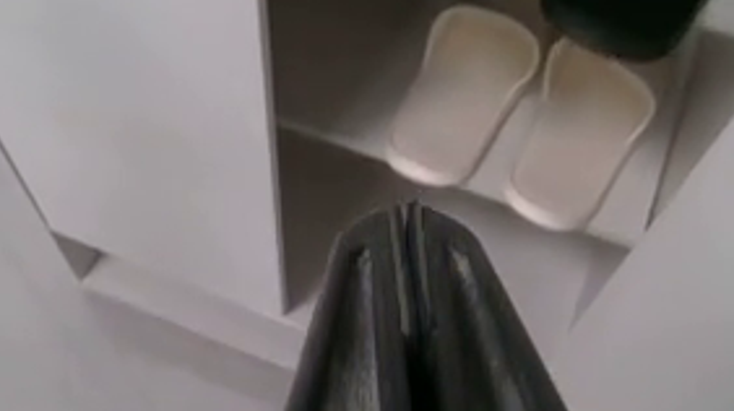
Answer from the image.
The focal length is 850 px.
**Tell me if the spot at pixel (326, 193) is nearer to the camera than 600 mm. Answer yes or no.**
No.

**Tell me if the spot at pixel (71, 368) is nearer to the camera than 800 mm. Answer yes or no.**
No.

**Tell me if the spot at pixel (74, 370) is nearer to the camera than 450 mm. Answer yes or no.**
No.

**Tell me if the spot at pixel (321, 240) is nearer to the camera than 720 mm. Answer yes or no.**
No.

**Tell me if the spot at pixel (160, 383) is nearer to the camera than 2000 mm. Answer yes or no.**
Yes.

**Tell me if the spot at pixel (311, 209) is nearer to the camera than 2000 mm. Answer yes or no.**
Yes.

